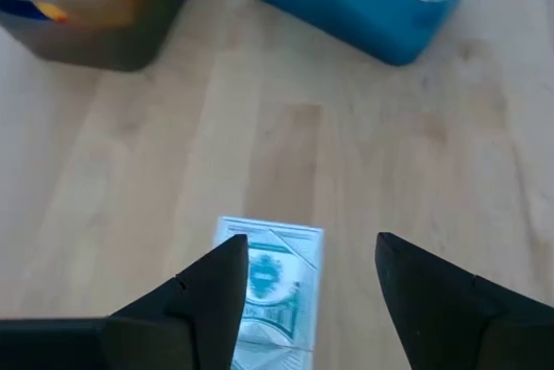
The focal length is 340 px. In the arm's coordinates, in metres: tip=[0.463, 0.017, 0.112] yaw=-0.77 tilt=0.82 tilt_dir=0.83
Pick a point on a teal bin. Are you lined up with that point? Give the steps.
Teal bin: at (387, 23)
Going straight down, the gripper lands at: (301, 292)
Offset right in the image ≈ 0.066 m
Offset up in the image ≈ 0.179 m
Image right, in the arm's axes = (cos(yaw), sin(yaw)) = (cos(-0.77), sin(-0.77)) = (0.718, -0.696)
Image up, in the arm's axes = (-sin(yaw), cos(yaw)) = (0.696, 0.718)
Move = offset right · image right + offset up · image up = 0.066 · (0.718, -0.696) + 0.179 · (0.696, 0.718) = (0.172, 0.083) m
Target = tip + move = (0.463, 0.017) + (0.172, 0.083) = (0.635, 0.100) m
Distance to move = √(0.172² + 0.083²) = 0.191 m
Lined up (within 0.02 m)? 0.191 ≥ 0.02, so no
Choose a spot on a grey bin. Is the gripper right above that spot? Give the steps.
Grey bin: at (104, 29)
Going straight down, the gripper lands at: (301, 292)
Offset right in the image ≈ -0.137 m
Offset up in the image ≈ 0.177 m
Image right, in the arm's axes = (cos(yaw), sin(yaw)) = (cos(-0.77), sin(-0.77)) = (0.718, -0.696)
Image up, in the arm's axes = (-sin(yaw), cos(yaw)) = (0.696, 0.718)
Move = offset right · image right + offset up · image up = -0.137 · (0.718, -0.696) + 0.177 · (0.696, 0.718) = (0.025, 0.222) m
Target = tip + move = (0.463, 0.017) + (0.025, 0.222) = (0.488, 0.239) m
Distance to move = √(0.025² + 0.222²) = 0.223 m
Lined up (within 0.02 m)? 0.223 ≥ 0.02, so no
